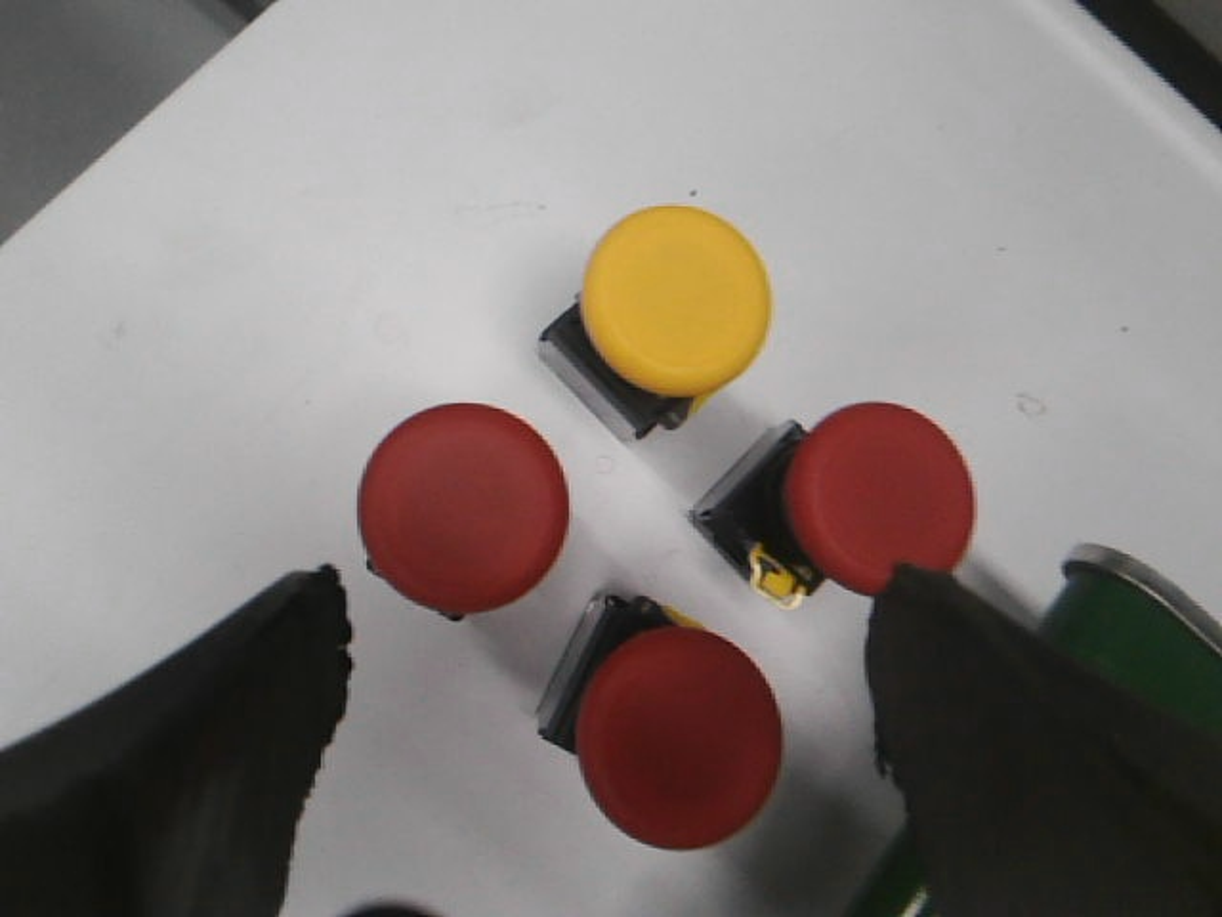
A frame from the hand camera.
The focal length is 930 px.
Operator: A person facing toward the camera: which side of the yellow button at 676,300 is the red button at 464,495 on for them, left or right?
Robot: right
Operator: Reading the picture like a line of English text, which of the yellow button at 676,300 or the red button at 464,495 would you reach first?
Robot: the red button
